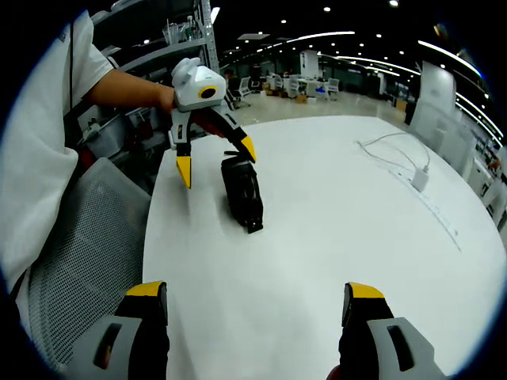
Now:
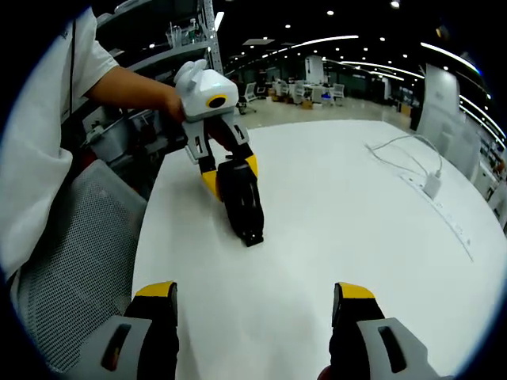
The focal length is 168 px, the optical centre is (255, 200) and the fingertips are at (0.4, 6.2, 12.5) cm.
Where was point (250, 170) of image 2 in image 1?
[251, 166]
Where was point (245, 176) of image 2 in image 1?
[245, 171]
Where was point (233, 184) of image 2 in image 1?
[235, 178]
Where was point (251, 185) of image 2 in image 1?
[252, 179]
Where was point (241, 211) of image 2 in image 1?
[242, 203]
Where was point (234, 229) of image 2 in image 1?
[237, 219]
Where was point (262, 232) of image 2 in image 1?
[262, 220]
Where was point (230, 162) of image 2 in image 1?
[232, 159]
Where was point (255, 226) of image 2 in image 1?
[255, 215]
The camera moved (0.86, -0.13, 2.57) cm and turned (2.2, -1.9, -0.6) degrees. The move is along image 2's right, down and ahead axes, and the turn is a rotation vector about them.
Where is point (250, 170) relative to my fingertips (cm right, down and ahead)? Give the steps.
Same point in image 1: (251, 166)
Lens distortion: small
With the camera's turn undone = (251, 166) rotated by (-2.2, 1.9, 0.6) degrees = (257, 173)
Shift in x = 257 - 250 = 7 px, too small to triangulate
Estimated depth: about 20.3 cm
Right of the camera = (x - centre x) * depth / focal length = (250 - 255) * 20.3 / 168 = -0.6 cm
Down from the camera = (y - centre y) * depth / focal length = (170 - 200) * 20.3 / 168 = -3.6 cm
Offset = (right, down, depth) - fingertips = (-0.6, -3.6, 20.3) - (0.4, 6.2, 12.5) = (-1.0, -9.8, 7.8) cm
Between the fingers? no
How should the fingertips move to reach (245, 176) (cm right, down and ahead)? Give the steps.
Same point in image 1: (245, 171)
Lens distortion: small
With the camera's turn undone = (245, 171) rotated by (-2.2, 1.9, 0.6) degrees = (251, 178)
Shift in x = 251 - 245 = 6 px, too small to triangulate
Estimated depth: about 19.4 cm
Right of the camera = (x - centre x) * depth / focal length = (245 - 255) * 19.4 / 168 = -1.2 cm
Down from the camera = (y - centre y) * depth / focal length = (176 - 200) * 19.4 / 168 = -2.8 cm
Offset = (right, down, depth) - fingertips = (-1.2, -2.8, 19.4) - (0.4, 6.2, 12.5) = (-1.6, -9.0, 6.9) cm
Between the fingers? no
